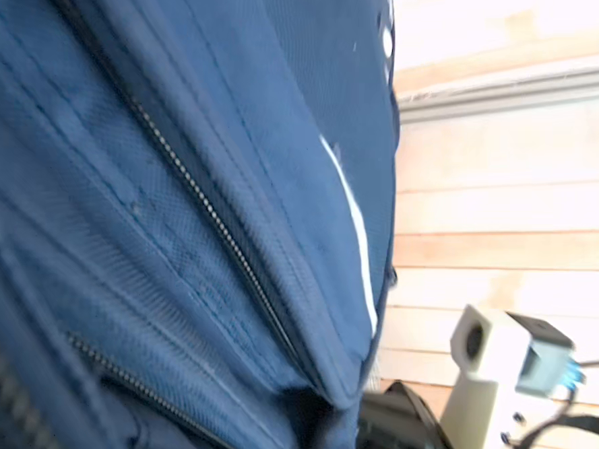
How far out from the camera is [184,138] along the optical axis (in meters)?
0.067

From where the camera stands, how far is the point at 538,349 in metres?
0.237

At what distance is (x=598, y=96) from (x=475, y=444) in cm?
71.0

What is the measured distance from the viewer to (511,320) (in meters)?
0.247

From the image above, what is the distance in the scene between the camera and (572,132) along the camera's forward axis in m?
0.802

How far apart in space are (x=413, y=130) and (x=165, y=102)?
2.846 ft

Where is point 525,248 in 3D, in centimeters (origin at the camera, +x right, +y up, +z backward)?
(35.5, -4.1, -78.3)

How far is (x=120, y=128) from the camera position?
0.062 metres

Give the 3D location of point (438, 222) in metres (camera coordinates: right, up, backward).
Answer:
(0.235, -0.002, -0.838)

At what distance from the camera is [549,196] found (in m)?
0.791

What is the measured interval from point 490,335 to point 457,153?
2.168ft

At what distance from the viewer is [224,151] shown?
0.072m

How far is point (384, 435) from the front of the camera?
24.0 cm

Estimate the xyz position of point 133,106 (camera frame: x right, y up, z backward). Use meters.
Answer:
(-0.023, 0.015, -0.062)

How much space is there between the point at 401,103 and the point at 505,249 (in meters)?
0.298

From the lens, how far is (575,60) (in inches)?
30.36
